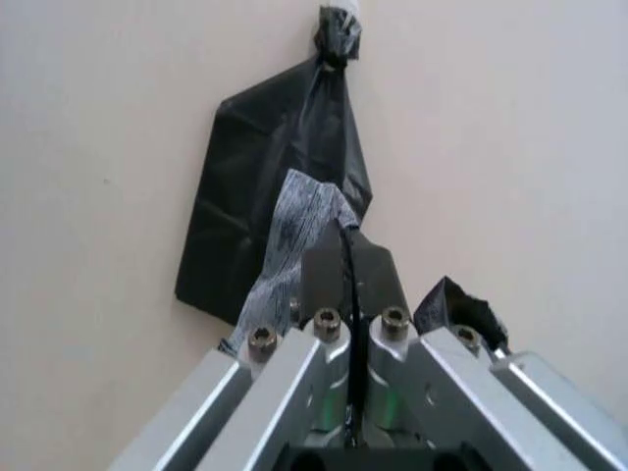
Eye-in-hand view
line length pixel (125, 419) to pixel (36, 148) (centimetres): 34.3
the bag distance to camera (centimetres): 49.1
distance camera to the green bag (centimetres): green bag not visible
